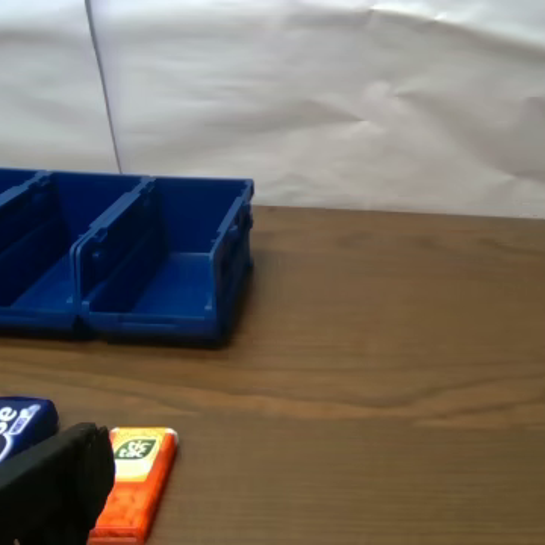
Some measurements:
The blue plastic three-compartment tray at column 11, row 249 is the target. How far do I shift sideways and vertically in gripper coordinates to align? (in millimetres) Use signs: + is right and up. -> [-289, -102]
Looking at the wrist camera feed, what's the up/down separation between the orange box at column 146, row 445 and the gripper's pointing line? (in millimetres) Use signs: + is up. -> -144
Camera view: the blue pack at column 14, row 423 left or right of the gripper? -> left
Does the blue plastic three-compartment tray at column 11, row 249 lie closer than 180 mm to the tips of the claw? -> no
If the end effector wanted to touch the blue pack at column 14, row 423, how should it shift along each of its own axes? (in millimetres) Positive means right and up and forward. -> [-192, -132, 130]
